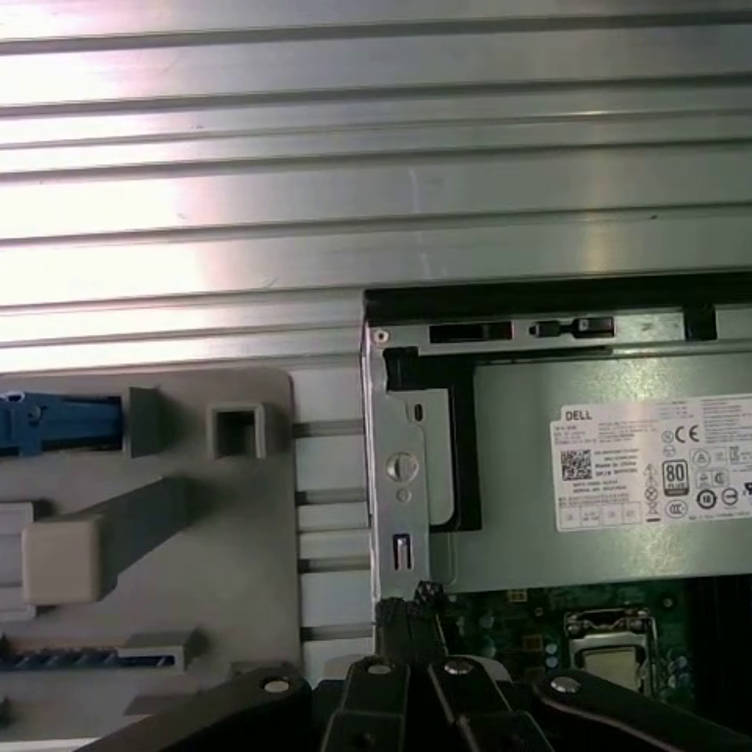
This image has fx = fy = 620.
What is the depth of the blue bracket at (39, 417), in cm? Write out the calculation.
Physical size ≈ 2.3 cm
Edge pixels: (38, 393), (42, 451)
Apparent size = √((42 - 38)² + (451 - 393)²) = 58 px
Distance from the camera = focal length × physical size / apparent size = 620 × 2.3 / 58 = 24.6 cm
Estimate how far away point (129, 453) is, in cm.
31.9
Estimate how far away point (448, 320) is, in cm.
19.9
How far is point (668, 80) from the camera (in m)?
0.375
